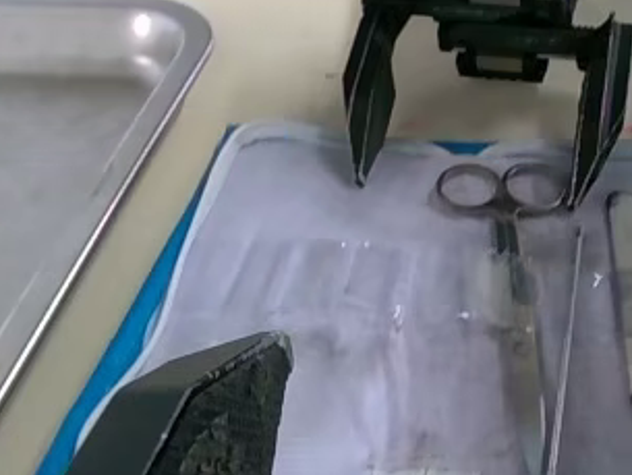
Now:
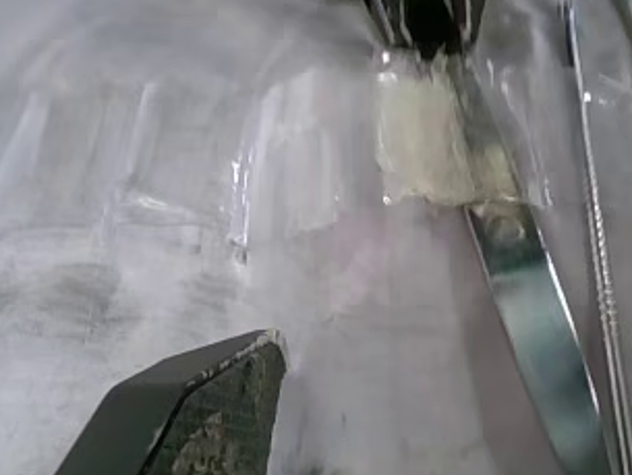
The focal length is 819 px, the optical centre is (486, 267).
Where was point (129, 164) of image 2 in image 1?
[345, 281]
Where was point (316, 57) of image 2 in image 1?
[441, 234]
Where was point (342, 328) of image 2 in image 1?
[444, 373]
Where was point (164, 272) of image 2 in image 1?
[363, 339]
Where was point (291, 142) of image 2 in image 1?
[426, 280]
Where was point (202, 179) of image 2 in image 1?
[381, 295]
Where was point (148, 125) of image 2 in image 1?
[355, 264]
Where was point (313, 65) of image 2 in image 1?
[440, 238]
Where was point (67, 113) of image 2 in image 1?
[315, 253]
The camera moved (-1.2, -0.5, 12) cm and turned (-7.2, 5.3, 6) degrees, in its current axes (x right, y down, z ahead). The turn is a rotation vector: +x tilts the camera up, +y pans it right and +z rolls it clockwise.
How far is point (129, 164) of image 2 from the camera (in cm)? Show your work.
In image 1: (345, 281)
Lens distortion: small
With the camera's turn undone = (345, 281) rotated by (7.2, -5.3, -6) degrees = (262, 196)
Shift in x = 262 - 129 = 133 px
Pixels from centre = 262 - 486 = -224 px
Depth = (focal length * move right - pixels from centre * move ahead) / shift = (819 * (-1.2) - (-224) * 12) / 133 = (-982.8 - (-2688)) / 133 = 1705.2 / 133 = 12.8 cm
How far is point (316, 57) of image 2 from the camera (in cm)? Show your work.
In image 1: (441, 234)
Lens distortion: small
With the camera's turn undone = (441, 234) rotated by (7.2, -5.3, -6) degrees = (355, 138)
Shift in y = 138 - 57 = 81 px
Pixels from centre = 138 - 267 = -129 px
Depth = (focal length * move down - pixels from centre * move ahead) / shift = (819 * (-0.5) - (-129) * 12) / 81 = (-409.5 - (-1548)) / 81 = 1138.5 / 81 = 14.1 cm
